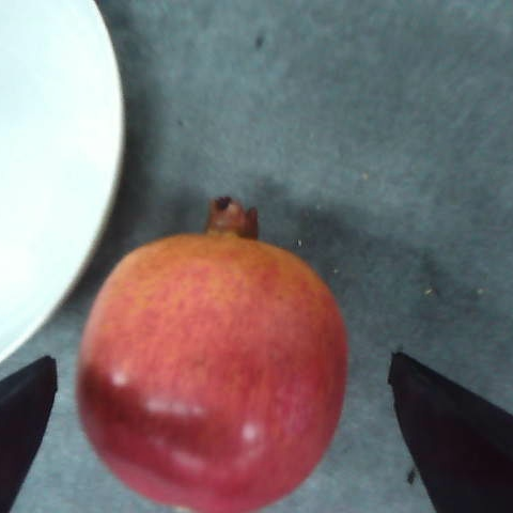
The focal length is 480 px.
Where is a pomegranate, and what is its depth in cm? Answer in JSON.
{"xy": [213, 350], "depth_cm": 10.8}
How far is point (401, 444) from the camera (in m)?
0.163
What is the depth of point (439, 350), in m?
0.163
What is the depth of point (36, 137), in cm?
20.0
